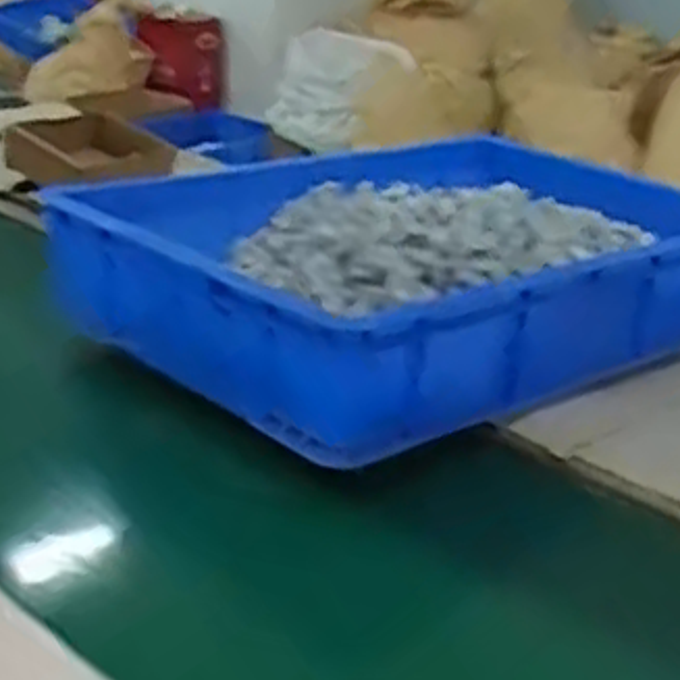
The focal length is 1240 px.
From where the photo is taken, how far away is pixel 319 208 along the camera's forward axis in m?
1.256

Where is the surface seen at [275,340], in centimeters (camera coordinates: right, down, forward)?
(-4.8, 0.0, 94.3)

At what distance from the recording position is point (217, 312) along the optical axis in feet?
3.110

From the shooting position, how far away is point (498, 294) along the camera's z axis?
3.173ft

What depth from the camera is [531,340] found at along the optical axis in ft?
3.273

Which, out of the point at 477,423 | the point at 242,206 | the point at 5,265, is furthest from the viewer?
the point at 5,265

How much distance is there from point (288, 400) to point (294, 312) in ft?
0.277

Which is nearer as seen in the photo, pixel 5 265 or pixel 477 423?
pixel 477 423

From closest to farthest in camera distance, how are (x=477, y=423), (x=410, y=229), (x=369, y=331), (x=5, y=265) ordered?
1. (x=369, y=331)
2. (x=477, y=423)
3. (x=410, y=229)
4. (x=5, y=265)

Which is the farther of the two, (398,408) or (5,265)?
(5,265)

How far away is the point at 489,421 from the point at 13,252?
712 millimetres

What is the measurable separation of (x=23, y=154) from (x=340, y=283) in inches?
24.15

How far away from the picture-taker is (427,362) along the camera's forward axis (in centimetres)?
93.0

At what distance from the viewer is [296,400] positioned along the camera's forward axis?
3.127ft

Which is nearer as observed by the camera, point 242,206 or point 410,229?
point 410,229

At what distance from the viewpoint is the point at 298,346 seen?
0.922 meters

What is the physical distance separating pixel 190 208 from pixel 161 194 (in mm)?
30

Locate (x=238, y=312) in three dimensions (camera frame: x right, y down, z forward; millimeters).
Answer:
(-76, -20, 940)

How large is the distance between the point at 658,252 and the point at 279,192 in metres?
0.380

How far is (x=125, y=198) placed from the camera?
116.0cm

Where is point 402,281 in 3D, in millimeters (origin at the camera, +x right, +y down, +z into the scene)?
(55, -50, 1073)

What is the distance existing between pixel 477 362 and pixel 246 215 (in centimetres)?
34.7

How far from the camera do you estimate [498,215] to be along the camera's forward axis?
1.086 metres
